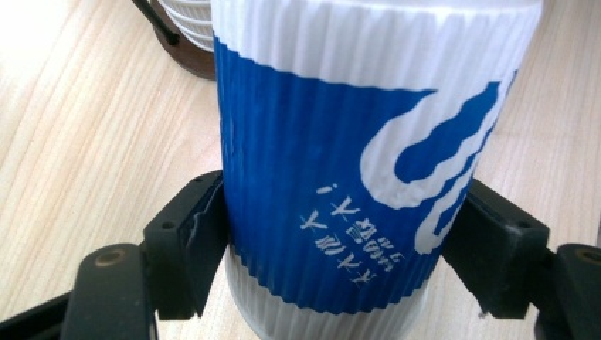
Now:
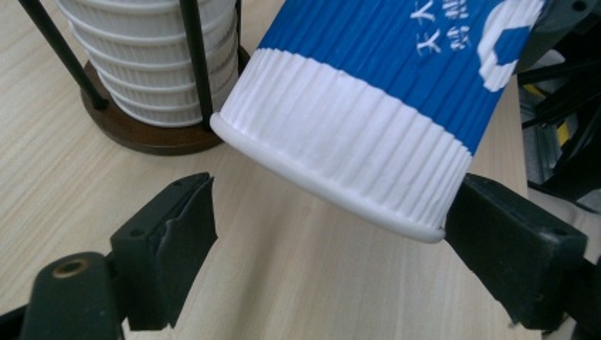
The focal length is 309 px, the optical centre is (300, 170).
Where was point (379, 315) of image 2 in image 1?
hidden
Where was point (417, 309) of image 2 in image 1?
hidden
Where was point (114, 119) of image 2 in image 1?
[187, 53]
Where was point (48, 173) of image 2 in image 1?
[149, 107]
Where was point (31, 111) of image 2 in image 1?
[121, 53]
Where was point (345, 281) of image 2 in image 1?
hidden
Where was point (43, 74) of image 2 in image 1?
[119, 15]
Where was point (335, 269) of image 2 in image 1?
hidden
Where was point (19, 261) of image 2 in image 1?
[149, 177]
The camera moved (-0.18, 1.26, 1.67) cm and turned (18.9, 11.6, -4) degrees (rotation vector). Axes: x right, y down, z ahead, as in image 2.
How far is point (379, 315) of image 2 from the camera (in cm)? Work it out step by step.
In image 1: hidden, so can't triangulate
Depth by eye ≈ 16.3 cm
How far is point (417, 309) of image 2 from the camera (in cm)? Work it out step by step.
In image 1: hidden, so can't triangulate
Depth by eye ≈ 16.8 cm
